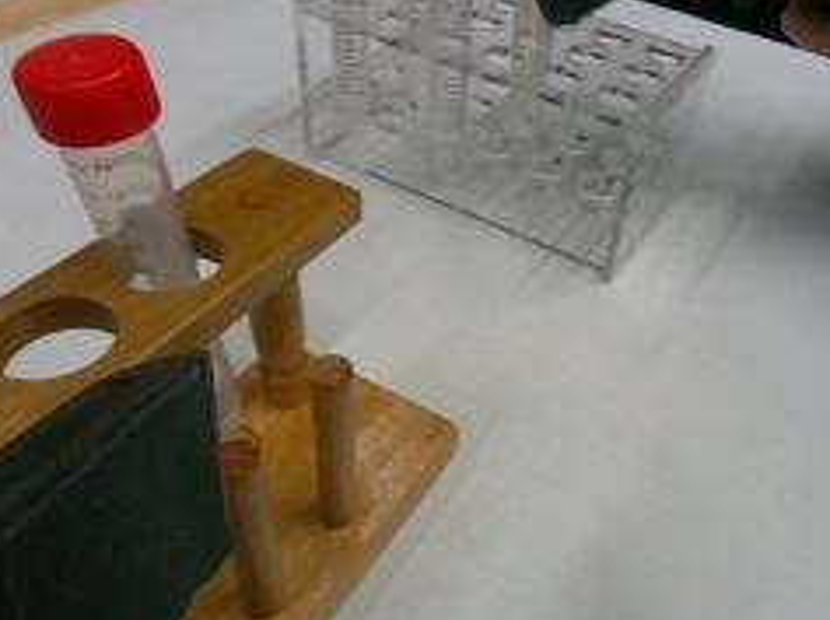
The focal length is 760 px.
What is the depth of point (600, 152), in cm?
28.0
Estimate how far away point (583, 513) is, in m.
0.232
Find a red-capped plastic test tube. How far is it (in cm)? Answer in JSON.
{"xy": [82, 78], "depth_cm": 12.2}
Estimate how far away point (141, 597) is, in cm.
7.1
